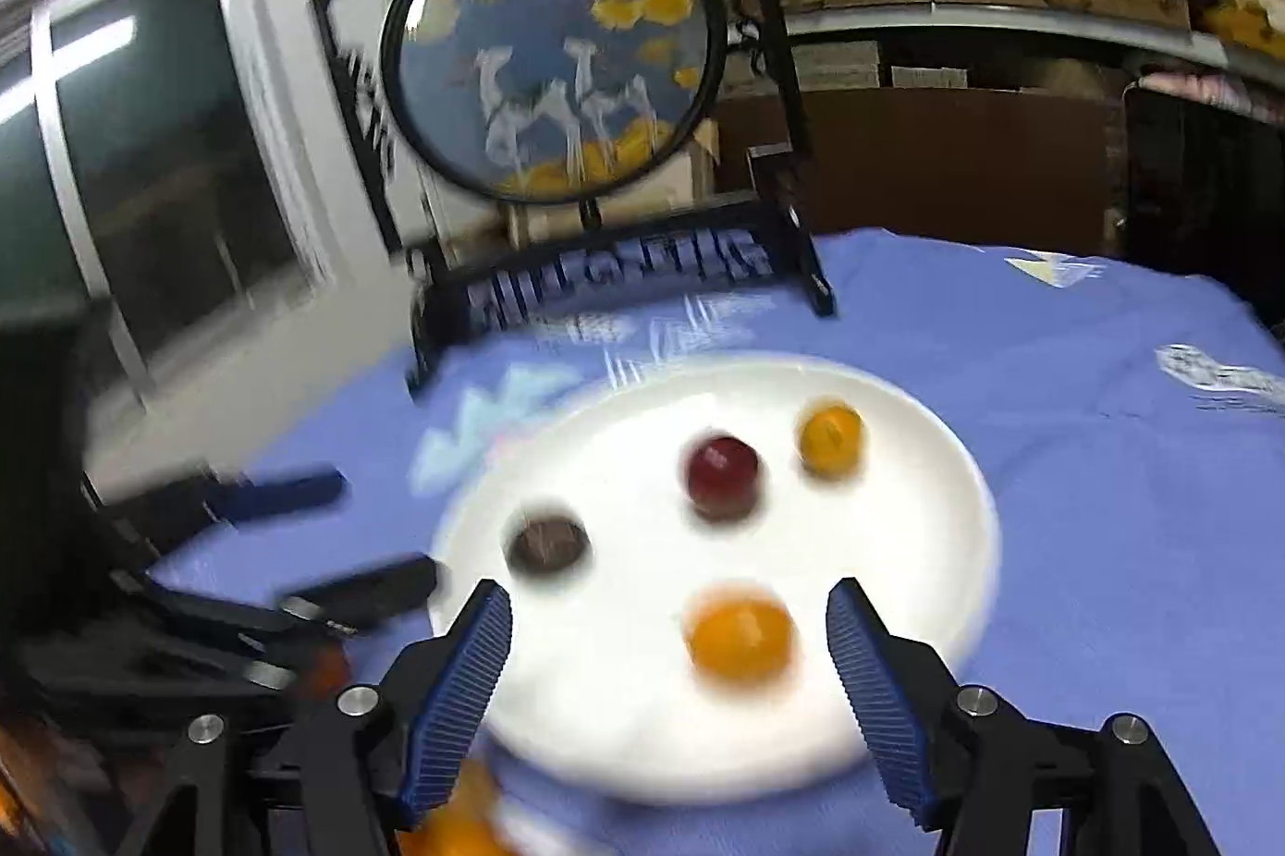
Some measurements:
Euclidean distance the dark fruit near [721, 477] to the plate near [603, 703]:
4.4 inches.
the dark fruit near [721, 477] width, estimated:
1.4 inches.
